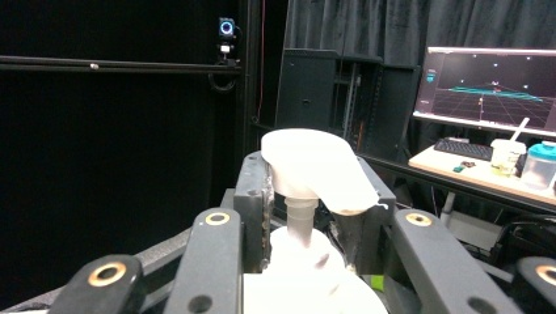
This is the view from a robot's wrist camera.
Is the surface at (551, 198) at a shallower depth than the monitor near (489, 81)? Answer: yep
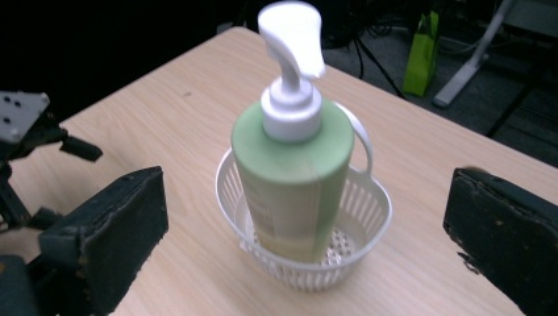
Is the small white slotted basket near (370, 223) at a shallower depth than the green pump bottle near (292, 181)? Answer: nope
